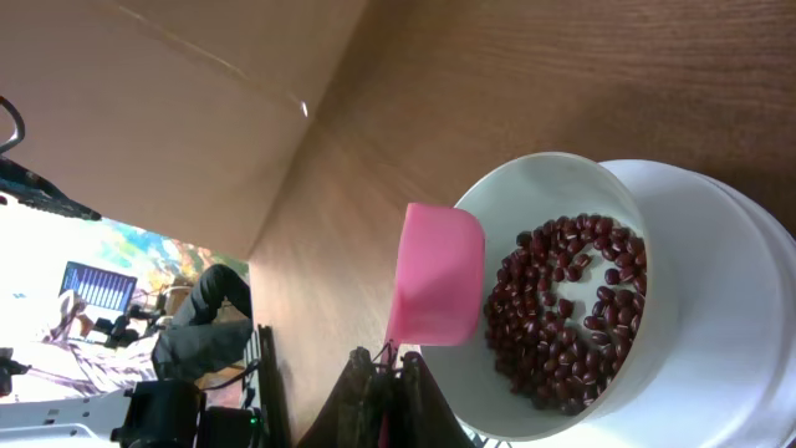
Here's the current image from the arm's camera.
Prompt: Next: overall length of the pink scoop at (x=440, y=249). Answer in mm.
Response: roughly 40 mm

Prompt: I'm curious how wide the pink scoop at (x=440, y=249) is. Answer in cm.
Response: roughly 2.5 cm

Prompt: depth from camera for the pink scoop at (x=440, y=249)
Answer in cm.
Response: roughly 11.8 cm

